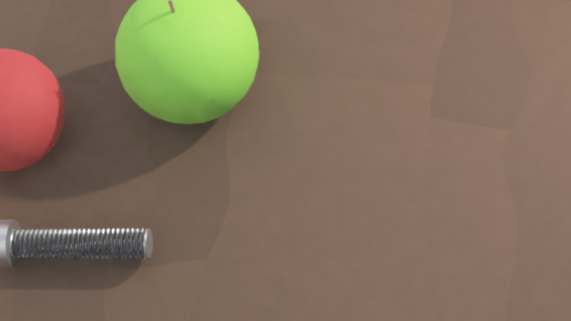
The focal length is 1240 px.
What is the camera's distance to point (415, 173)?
0.651 m

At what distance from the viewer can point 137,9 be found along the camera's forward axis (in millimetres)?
649

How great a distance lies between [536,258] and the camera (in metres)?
0.615

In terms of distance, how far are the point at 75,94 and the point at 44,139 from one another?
60 mm

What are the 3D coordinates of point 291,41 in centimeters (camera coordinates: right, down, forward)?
(0.4, -6.8, 70.8)

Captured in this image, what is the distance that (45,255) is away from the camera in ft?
2.093

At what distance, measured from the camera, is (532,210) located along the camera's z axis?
0.630 meters

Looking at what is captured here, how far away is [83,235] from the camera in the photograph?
635 millimetres

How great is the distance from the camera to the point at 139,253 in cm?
63.1

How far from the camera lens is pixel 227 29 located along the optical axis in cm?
63.9

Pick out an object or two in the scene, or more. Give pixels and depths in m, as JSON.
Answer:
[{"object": "bolt", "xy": [63, 244], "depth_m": 0.634}]

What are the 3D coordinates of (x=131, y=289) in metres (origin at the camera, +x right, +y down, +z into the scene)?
(-0.079, 0.066, 0.636)
